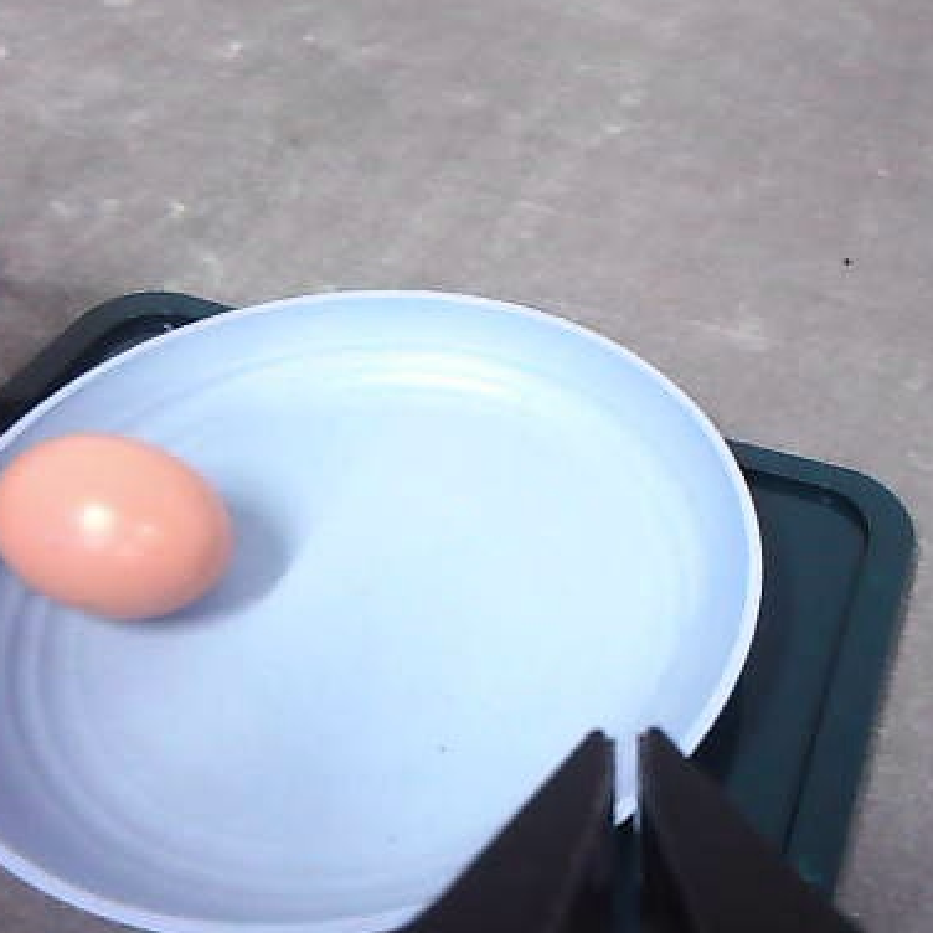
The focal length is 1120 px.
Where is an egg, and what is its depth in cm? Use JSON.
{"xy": [110, 527], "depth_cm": 25.8}
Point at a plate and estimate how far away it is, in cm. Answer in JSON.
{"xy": [452, 621], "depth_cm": 28.5}
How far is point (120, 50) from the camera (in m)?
0.50
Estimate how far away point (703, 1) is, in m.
0.55
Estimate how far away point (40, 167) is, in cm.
43.7
